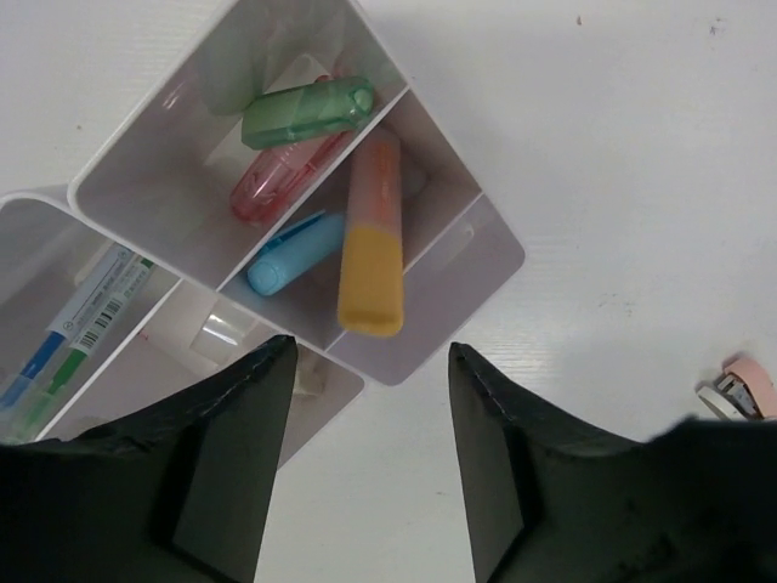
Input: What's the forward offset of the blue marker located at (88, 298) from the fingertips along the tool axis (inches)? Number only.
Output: 1.6
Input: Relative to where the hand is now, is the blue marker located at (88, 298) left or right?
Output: left
